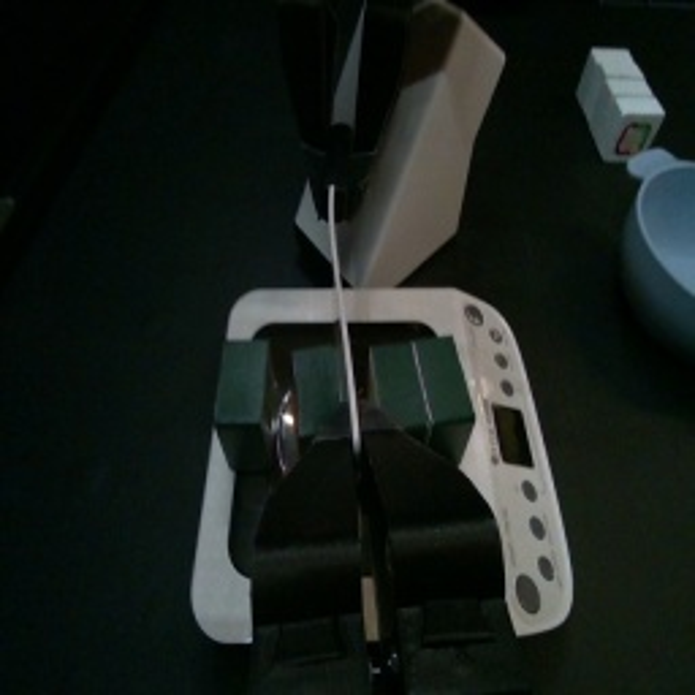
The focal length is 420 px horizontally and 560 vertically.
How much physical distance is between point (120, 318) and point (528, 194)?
342mm

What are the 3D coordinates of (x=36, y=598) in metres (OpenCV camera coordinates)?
(-0.150, 0.092, 0.207)

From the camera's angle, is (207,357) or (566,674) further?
(207,357)

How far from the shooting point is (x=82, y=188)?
0.36 meters

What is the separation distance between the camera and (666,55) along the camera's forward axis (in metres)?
0.50

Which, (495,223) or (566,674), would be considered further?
(495,223)

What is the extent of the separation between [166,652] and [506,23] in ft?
2.06

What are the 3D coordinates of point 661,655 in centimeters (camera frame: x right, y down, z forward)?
(15.5, 11.0, 20.2)

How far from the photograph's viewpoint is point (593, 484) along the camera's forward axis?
9.60 inches

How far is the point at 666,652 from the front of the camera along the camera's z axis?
203 millimetres

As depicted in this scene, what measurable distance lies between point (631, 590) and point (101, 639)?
0.26 metres

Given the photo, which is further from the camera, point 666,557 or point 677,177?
point 677,177

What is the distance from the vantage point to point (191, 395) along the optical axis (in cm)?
26.4

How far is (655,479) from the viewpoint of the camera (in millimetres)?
245

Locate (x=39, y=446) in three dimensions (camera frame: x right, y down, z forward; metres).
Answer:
(-0.177, 0.042, 0.246)

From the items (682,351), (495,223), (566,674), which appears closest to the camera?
(566,674)

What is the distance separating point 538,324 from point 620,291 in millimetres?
75

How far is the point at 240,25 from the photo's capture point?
1.699ft

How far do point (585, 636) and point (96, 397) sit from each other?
0.957 feet

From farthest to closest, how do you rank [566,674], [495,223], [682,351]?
[495,223] > [682,351] > [566,674]

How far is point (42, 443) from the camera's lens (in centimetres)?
24.7

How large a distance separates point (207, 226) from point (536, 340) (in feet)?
0.84

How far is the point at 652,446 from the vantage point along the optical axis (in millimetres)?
256
